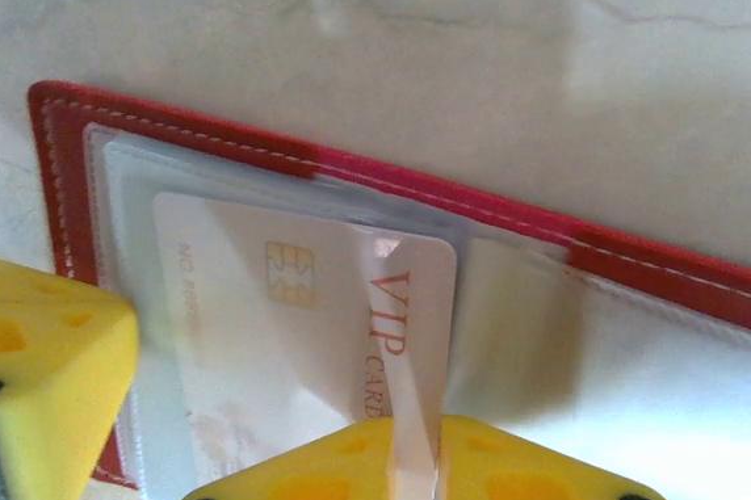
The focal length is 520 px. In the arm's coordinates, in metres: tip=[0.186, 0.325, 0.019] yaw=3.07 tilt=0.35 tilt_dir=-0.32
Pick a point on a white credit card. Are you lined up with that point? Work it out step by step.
White credit card: pixel (305, 318)
Going straight down, the gripper lands at: (418, 440)
Error right in the picture ≈ -0.021 m
Error up in the picture ≈ 0.023 m
Picture right, in the arm's axes = (cos(yaw), sin(yaw)) = (cos(3.07), sin(3.07)) = (-0.997, 0.072)
Picture up, in the arm's axes = (-sin(yaw), cos(yaw)) = (-0.072, -0.997)
Move = error right × picture right + error up × picture up = -0.021 × (-0.997, 0.072) + 0.023 × (-0.072, -0.997) = (0.019, -0.024) m
Target = tip + move = (0.186, 0.325) + (0.019, -0.024) = (0.205, 0.301) m
Distance to move = √(0.019² + (-0.024)²) = 0.031 m
Lined up (within 0.02 m)? 0.031 ≥ 0.02, so no
